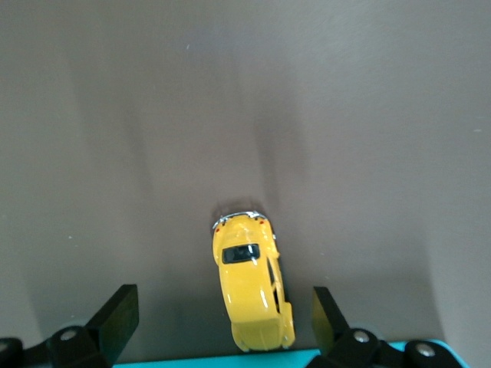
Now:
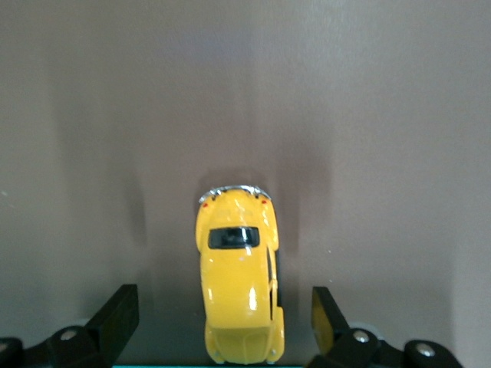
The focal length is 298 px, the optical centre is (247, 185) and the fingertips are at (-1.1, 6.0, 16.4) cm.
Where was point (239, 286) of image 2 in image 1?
[249, 289]
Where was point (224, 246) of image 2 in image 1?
[234, 260]
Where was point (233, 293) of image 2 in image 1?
[245, 295]
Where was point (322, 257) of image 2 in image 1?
[317, 259]
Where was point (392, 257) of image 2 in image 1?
[375, 254]
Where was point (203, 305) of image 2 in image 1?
[225, 306]
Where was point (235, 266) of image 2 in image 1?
[244, 275]
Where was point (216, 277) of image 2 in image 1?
[232, 285]
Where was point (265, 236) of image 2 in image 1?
[265, 249]
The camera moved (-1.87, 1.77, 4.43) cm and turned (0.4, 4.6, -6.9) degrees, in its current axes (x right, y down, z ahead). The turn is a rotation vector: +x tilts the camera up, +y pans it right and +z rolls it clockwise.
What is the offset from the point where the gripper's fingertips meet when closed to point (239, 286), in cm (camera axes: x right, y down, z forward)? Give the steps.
In image 1: (249, 289)
Lens distortion: small
Corrected for the turn = (249, 289) rotated by (-0.4, -4.6, 6.9) degrees = (212, 290)
Disparity in x = 212 - 239 = -27 px
Pixels from centre = 212 - 247 = -35 px
Depth = (focal length * move right - pixels from centre * move ahead) / disparity = (298 * (-1.87) - (-35) * 4.43) / (-27) = (-557.26 - (-155.05)) / (-27) = -402.21 / (-27) = 14.9 cm
Right of the camera = (x - centre x) * depth / focal length = (239 - 247) * 14.9 / 298 = -0.4 cm
Down from the camera = (y - centre y) * depth / focal length = (286 - 185) * 14.9 / 298 = 5.1 cm
Offset = (right, down, depth) - fingertips = (-0.4, 5.1, 14.9) - (-1.1, 6.0, 16.4) = (0.7, -0.9, -1.5) cm
Would the fingertips close on that exact spot? maybe
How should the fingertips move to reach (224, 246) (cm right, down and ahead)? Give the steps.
In image 1: (234, 260)
Lens distortion: small
Corrected for the turn = (234, 260) rotated by (-0.4, -4.6, 6.9) degrees = (201, 259)
Disparity in x = 201 - 224 = -23 px
Pixels from centre = 201 - 247 = -46 px
Depth = (focal length * move right - pixels from centre * move ahead) / disparity = (298 * (-1.87) - (-46) * 4.43) / (-23) = (-557.26 - (-203.78)) / (-23) = -353.48 / (-23) = 15.4 cm
Right of the camera = (x - centre x) * depth / focal length = (224 - 247) * 15.4 / 298 = -1.2 cm
Down from the camera = (y - centre y) * depth / focal length = (246 - 185) * 15.4 / 298 = 3.2 cm
Offset = (right, down, depth) - fingertips = (-1.2, 3.2, 15.4) - (-1.1, 6.0, 16.4) = (-0.1, -2.8, -1.0) cm
Would the fingertips close on that exact spot? no
